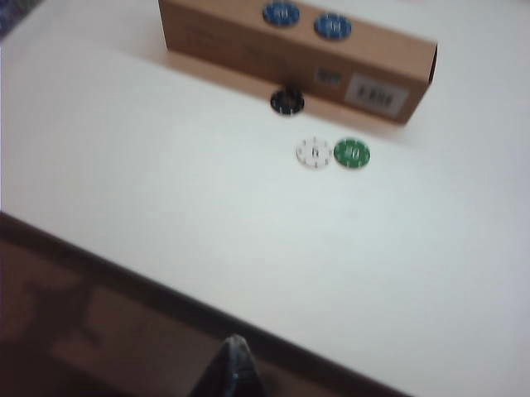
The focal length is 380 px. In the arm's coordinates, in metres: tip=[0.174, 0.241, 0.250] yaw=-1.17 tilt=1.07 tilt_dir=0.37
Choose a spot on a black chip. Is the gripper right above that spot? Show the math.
Black chip: pixel (287, 102)
Where the gripper would land: (242, 389)
Gap right in the image ≈ 0.034 m
Gap up in the image ≈ 0.291 m
Image right, in the arm's axes = (cos(yaw), sin(yaw)) = (cos(-1.17), sin(-1.17)) = (0.390, -0.921)
Image up, in the arm's axes = (-sin(yaw), cos(yaw)) = (0.921, 0.390)
Move = gap right × image right + gap up × image up = 0.034 × (0.390, -0.921) + 0.291 × (0.921, 0.390) = (0.281, 0.082) m
Target = tip + move = (0.174, 0.241) + (0.281, 0.082) = (0.455, 0.323) m
Length of the move = √(0.281² + 0.082²) = 0.293 m
Lined up (within 0.02 m)? 0.293 ≥ 0.02, so no
